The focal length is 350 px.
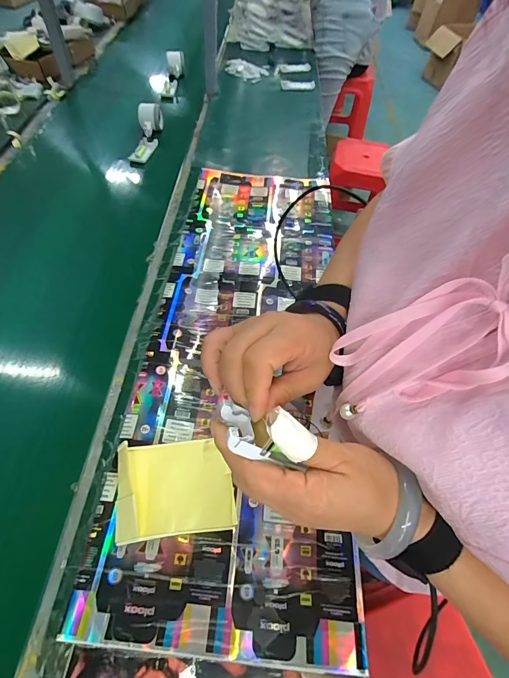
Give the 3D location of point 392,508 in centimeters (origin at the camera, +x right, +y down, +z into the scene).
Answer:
(8.6, 10.7, 21.7)

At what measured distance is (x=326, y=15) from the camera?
121.5 cm

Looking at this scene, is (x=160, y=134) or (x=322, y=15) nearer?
(x=160, y=134)

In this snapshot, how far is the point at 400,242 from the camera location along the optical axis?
250mm

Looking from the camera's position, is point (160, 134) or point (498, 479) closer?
point (498, 479)

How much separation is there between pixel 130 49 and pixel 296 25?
2.041 ft

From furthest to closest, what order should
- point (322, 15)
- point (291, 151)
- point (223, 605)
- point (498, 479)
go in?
1. point (322, 15)
2. point (291, 151)
3. point (223, 605)
4. point (498, 479)

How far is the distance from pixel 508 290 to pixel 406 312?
0.05m

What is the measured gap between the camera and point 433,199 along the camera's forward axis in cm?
23.1

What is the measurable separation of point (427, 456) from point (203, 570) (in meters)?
0.32

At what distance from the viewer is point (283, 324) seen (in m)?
0.25

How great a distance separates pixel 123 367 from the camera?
0.53 meters

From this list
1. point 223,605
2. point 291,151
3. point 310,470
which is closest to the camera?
point 310,470

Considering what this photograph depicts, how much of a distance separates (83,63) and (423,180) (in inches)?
56.93

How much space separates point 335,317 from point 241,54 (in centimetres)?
131.9

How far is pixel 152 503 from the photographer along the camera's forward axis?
39.8 cm

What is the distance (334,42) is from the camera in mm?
1230

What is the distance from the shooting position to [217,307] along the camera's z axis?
614 mm

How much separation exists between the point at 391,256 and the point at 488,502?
16.4 centimetres

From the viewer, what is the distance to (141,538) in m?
0.38

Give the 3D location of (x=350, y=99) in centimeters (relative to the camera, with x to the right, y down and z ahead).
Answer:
(57.0, -141.8, 217.6)

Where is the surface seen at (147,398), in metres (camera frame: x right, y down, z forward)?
(-0.155, 0.088, 0.498)

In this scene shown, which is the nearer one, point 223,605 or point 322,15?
point 223,605
